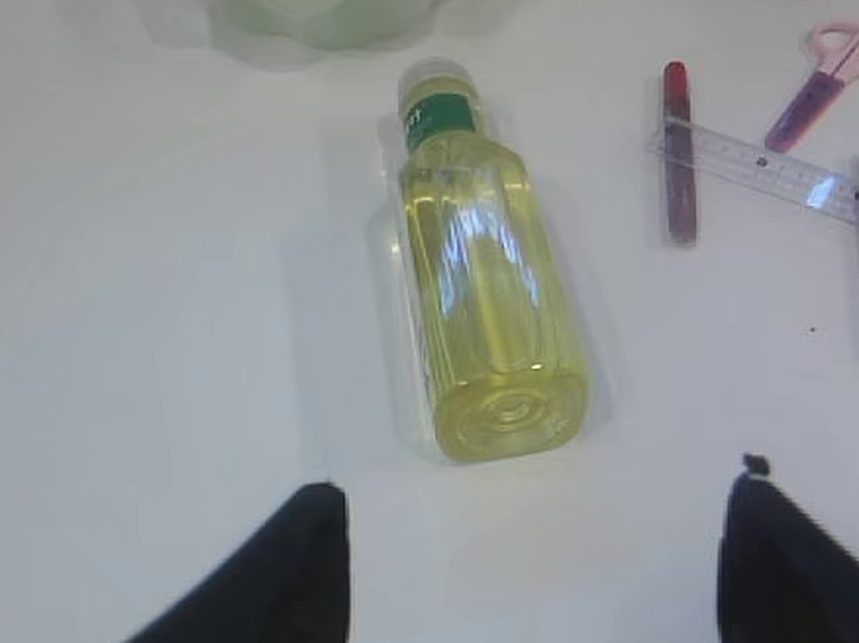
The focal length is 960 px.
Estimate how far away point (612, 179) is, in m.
0.496
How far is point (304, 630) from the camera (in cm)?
9.9
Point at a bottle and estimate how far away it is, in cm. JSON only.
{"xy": [505, 359], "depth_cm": 36.4}
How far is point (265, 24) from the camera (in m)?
0.568
